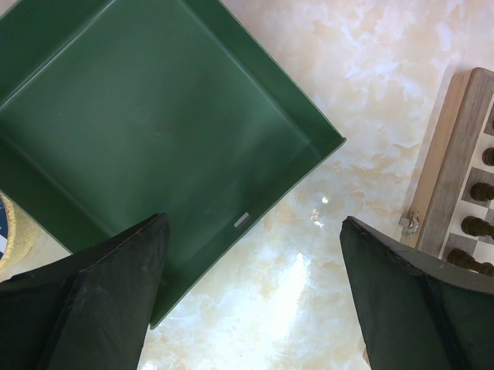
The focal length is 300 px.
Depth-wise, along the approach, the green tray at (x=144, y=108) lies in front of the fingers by 123 mm.
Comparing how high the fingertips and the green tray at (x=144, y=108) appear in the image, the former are lower.
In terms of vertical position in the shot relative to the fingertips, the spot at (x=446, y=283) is further down.
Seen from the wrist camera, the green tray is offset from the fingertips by 88 mm to the left.
